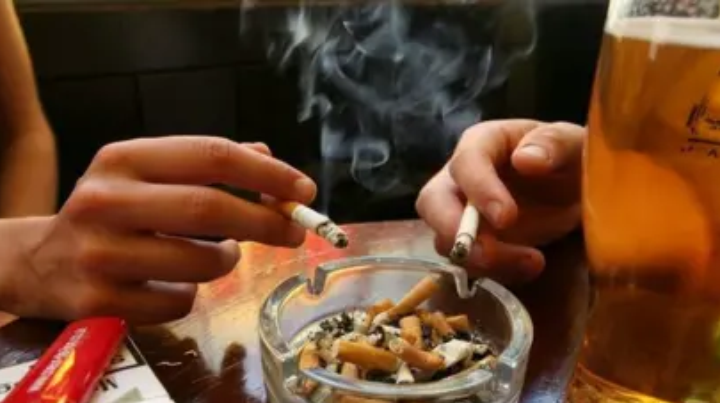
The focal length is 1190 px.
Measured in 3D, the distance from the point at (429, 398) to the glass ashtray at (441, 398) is 0.5 cm.
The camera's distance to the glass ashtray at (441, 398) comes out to 45.3 cm.
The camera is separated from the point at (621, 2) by 44.2 cm.
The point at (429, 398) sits 45.0 cm from the camera.
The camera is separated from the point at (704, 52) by 41.1 cm.
